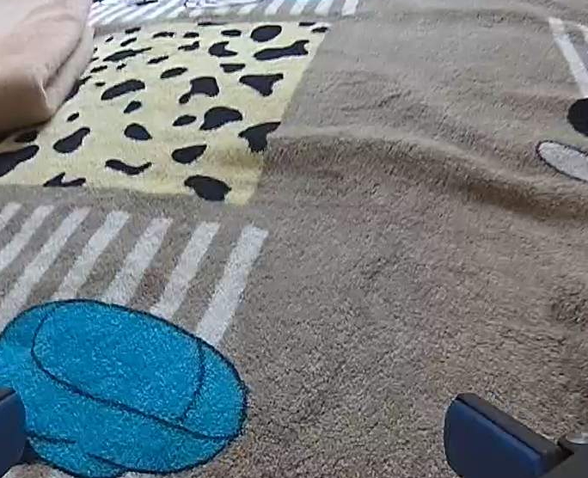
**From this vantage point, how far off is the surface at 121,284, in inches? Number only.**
10.3

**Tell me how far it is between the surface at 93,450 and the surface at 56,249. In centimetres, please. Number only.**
12.1

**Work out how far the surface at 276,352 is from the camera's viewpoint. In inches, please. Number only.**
8.8

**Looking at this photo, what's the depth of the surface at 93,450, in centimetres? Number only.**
19.5

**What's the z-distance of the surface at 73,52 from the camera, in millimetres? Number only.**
475

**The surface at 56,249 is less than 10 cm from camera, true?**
No

